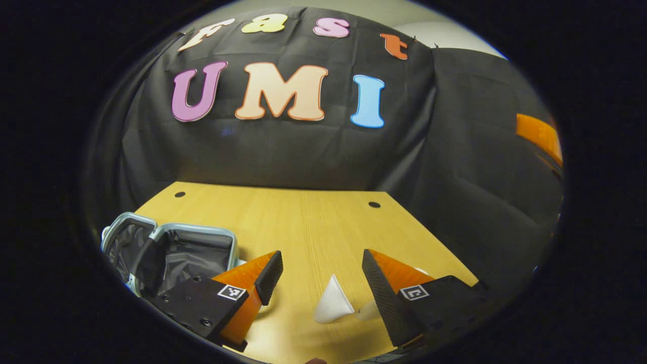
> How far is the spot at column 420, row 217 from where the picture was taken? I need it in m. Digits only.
0.786
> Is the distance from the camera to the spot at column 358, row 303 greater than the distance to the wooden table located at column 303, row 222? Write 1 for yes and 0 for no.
0
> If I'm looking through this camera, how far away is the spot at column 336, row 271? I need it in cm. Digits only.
31.3
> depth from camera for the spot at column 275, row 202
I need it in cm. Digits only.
56.5
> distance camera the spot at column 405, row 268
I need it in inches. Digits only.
3.7
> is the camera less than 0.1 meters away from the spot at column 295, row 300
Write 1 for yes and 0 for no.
0
